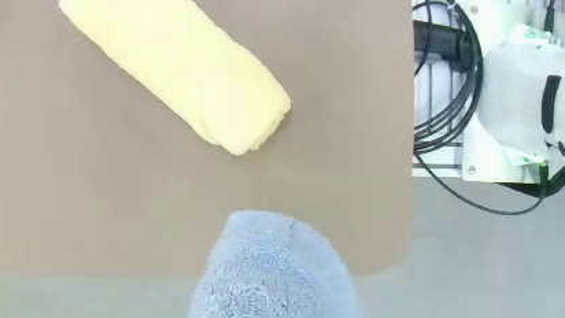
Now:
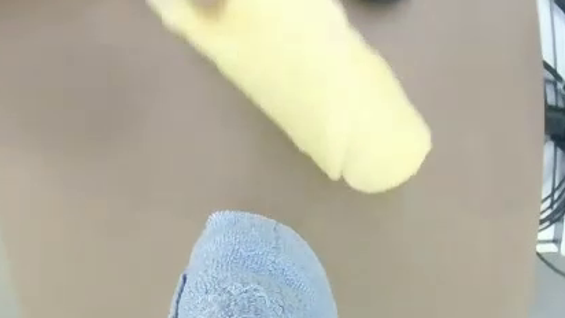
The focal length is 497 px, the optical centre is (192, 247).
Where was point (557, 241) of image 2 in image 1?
[457, 166]
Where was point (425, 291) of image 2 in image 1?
[294, 196]
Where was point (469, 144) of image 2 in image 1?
[331, 46]
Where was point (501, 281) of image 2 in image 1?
[376, 188]
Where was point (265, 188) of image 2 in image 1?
[129, 94]
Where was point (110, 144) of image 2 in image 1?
out of view
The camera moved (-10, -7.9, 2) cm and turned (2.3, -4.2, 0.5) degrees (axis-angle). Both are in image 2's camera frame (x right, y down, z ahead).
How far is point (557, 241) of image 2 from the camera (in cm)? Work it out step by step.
Same point in image 1: (457, 166)
Lens distortion: too large to triangulate
Estimated depth ≈ 53.4 cm
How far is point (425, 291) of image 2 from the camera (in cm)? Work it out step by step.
Same point in image 1: (294, 196)
Lens distortion: too large to triangulate
Estimated depth ≈ 47.6 cm
